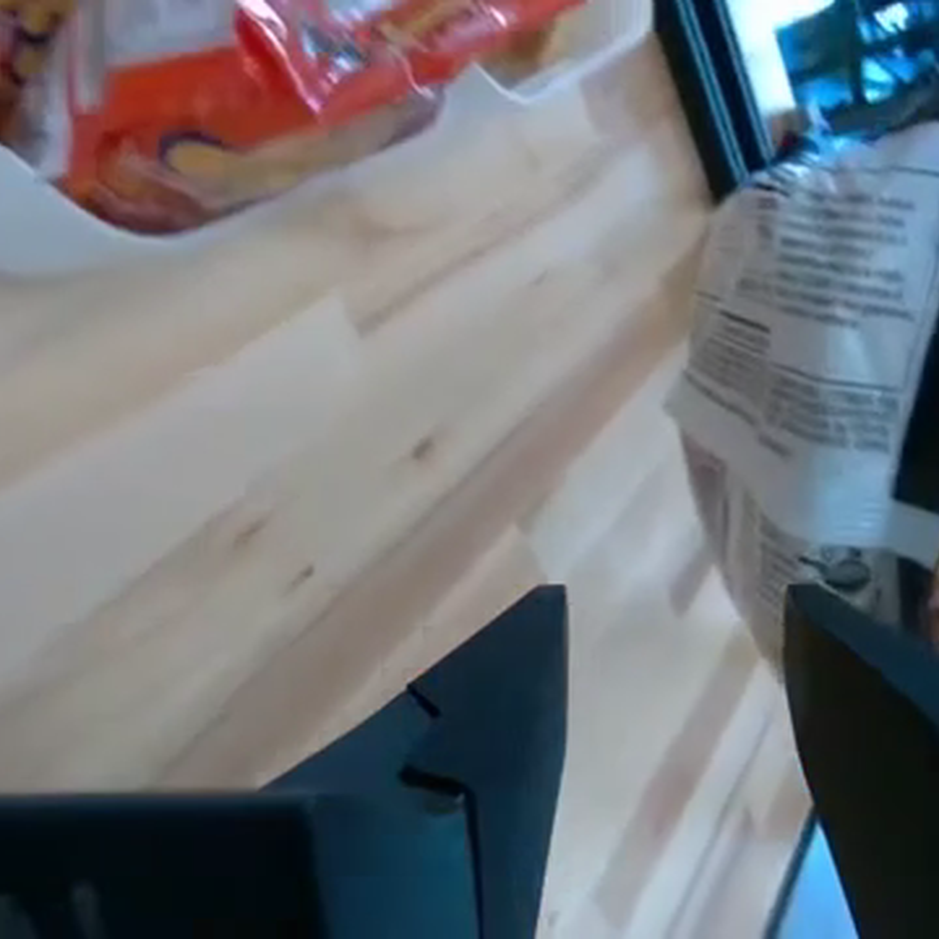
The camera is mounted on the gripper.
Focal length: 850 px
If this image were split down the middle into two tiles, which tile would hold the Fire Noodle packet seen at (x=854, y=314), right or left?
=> right
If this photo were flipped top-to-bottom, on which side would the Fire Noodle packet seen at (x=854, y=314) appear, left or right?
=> right
